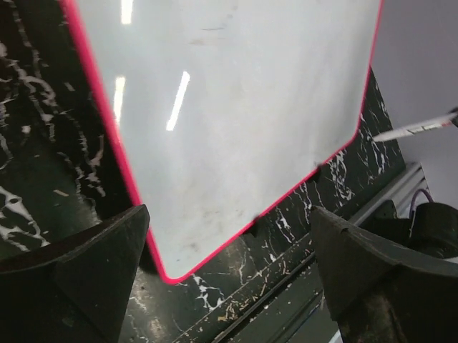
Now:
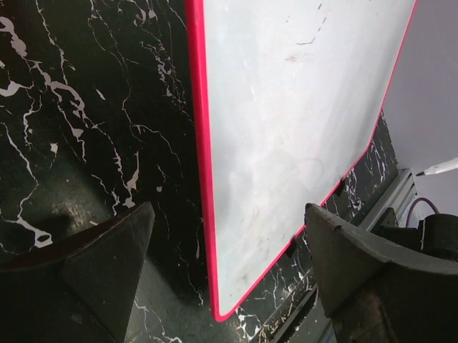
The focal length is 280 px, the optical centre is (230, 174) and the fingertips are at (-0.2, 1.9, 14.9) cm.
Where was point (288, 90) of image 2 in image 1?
[201, 71]
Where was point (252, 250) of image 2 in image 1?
[196, 220]
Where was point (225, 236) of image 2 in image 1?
[152, 199]
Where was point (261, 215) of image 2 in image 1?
[200, 187]
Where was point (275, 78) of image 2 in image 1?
[179, 60]
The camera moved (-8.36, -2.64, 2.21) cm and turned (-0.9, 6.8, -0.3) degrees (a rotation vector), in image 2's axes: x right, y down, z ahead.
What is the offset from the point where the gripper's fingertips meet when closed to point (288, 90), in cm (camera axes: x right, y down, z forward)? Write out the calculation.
Same point in image 1: (201, 71)
Lens distortion: small
With the camera's turn undone = (201, 71) rotated by (0.9, -6.8, 0.3) degrees = (167, 64)
Disparity in x = 167 - 288 = -121 px
Pixels from centre = 167 - 230 = -63 px
Depth = (focal length * move right - pixels from centre * move ahead) / disparity = (280 * (-8.36) - (-63) * 2.21) / (-121) = (-2340.8 - (-139.23)) / (-121) = -2201.57 / (-121) = 18.2 cm
Right of the camera = (x - centre x) * depth / focal length = (288 - 230) * 18.2 / 280 = 3.8 cm
Down from the camera = (y - centre y) * depth / focal length = (90 - 174) * 18.2 / 280 = -5.5 cm
Offset = (right, down, depth) - fingertips = (3.8, -5.5, 18.2) - (-0.2, 1.9, 14.9) = (4.0, -7.4, 3.3) cm
Between the fingers? no
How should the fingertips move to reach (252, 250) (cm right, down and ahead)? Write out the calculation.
Same point in image 1: (196, 220)
Lens distortion: small
With the camera's turn undone = (196, 220) rotated by (0.9, -6.8, 0.3) degrees = (162, 216)
Disparity in x = 162 - 252 = -90 px
Pixels from centre = 162 - 230 = -68 px
Depth = (focal length * move right - pixels from centre * move ahead) / disparity = (280 * (-8.36) - (-68) * 2.21) / (-90) = (-2340.8 - (-150.28)) / (-90) = -2190.52 / (-90) = 24.3 cm
Right of the camera = (x - centre x) * depth / focal length = (252 - 230) * 24.3 / 280 = 1.9 cm
Down from the camera = (y - centre y) * depth / focal length = (250 - 174) * 24.3 / 280 = 6.6 cm
Offset = (right, down, depth) - fingertips = (1.9, 6.6, 24.3) - (-0.2, 1.9, 14.9) = (2.1, 4.7, 9.4) cm
Between the fingers? no
